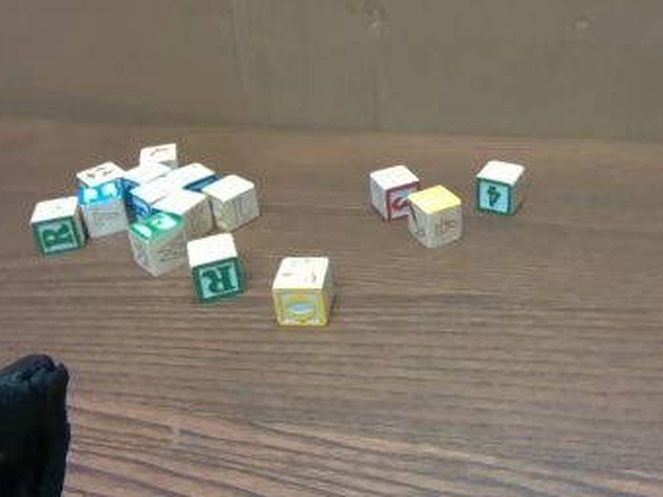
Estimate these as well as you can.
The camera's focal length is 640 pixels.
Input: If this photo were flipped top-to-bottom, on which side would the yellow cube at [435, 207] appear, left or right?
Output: right
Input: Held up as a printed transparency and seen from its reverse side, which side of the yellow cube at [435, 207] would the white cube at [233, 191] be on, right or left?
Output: right
